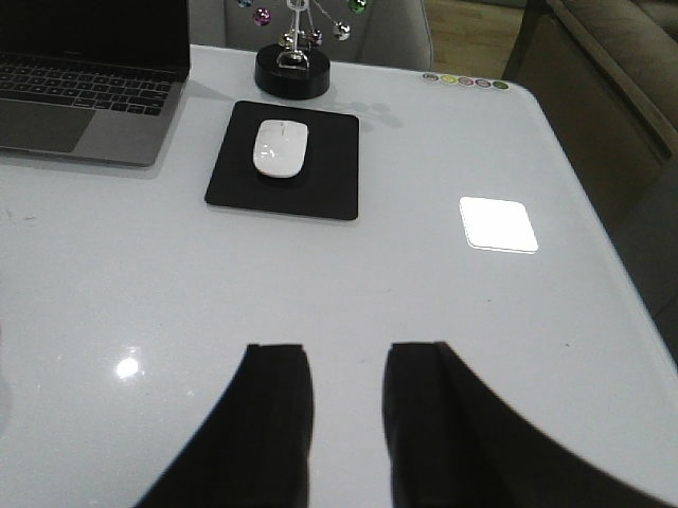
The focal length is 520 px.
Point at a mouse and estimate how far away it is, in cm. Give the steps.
Pixel: (279, 153)
Edge pixels: (254, 144), (304, 152)
Span in the image = √((304 − 254)² + (152 − 144)²) = 51 px
Real span ≈ 5.7 cm
Distance from the camera = focal length × real span / span in the image = 520 × 5.7 / 51 = 58.1 cm
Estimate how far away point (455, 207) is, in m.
0.593
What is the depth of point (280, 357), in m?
0.101
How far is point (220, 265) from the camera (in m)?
0.490
